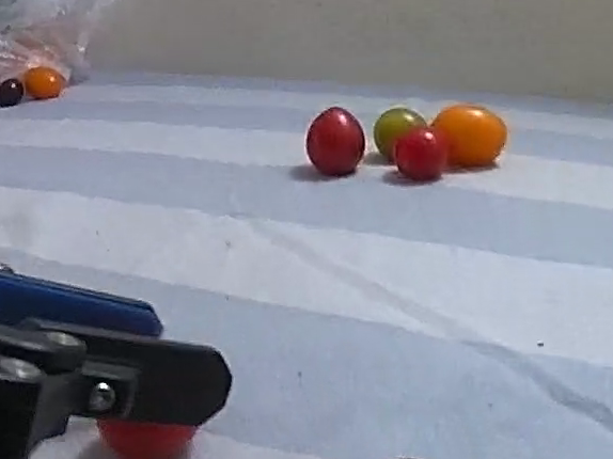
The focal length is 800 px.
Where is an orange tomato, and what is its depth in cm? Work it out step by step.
Position in the image: (473, 132)
Edge pixels: (456, 104), (490, 165)
Apparent size = √((490 − 456)² + (165 − 104)²) = 70 px
Physical size ≈ 3.4 cm
Distance from the camera = focal length × physical size / apparent size = 800 × 3.4 / 70 = 38.9 cm
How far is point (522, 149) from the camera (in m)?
0.411
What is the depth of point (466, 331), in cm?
24.3
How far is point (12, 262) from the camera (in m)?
0.297
